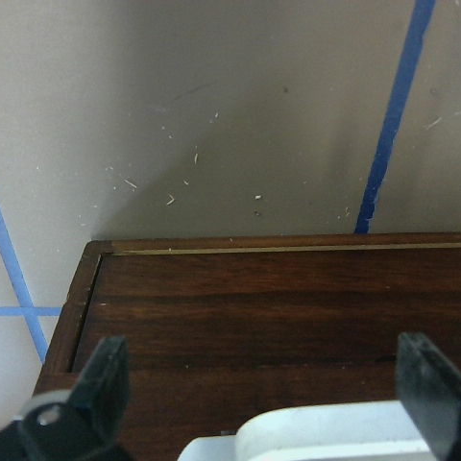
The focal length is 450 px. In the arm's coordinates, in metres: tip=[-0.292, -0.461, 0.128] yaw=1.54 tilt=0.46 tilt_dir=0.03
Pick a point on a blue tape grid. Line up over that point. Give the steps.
Blue tape grid: pixel (388, 129)
Spot straight below the gripper: (244, 155)
Offset right in the picture ≈ 0.082 m
Offset up in the picture ≈ 0.014 m
Picture right, in the arm's axes = (cos(yaw), sin(yaw)) = (cos(1.54), sin(1.54)) = (0.031, 1.000)
Picture up, in the arm's axes = (-sin(yaw), cos(yaw)) = (-1.000, 0.031)
Move = offset right × picture right + offset up × picture up = 0.082 × (0.031, 1.000) + 0.014 × (-1.000, 0.031) = (-0.011, 0.082) m
Goal = tip + move = (-0.292, -0.461) + (-0.011, 0.082) = (-0.303, -0.379) m
Distance to move = √((-0.011)² + 0.082²) = 0.083 m
Lined up already (within 0.02 m)? 0.083 ≥ 0.02, so no
